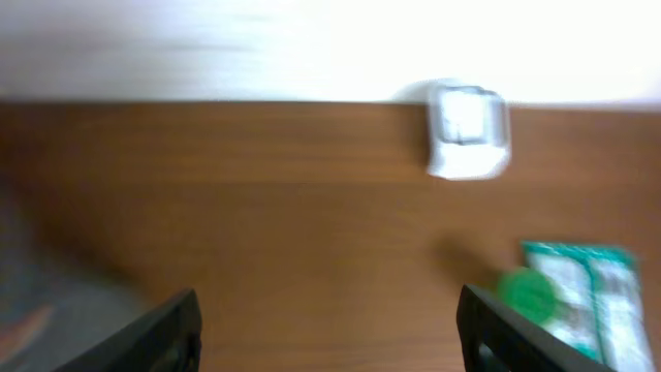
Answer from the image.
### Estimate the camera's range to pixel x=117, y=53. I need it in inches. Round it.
20 inches

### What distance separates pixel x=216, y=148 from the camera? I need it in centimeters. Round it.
56 centimeters

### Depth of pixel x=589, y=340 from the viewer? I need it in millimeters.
428 millimeters

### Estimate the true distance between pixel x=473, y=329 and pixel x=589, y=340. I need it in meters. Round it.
0.48 meters

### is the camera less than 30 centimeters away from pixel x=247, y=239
no

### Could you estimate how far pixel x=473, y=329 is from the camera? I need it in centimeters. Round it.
9 centimeters

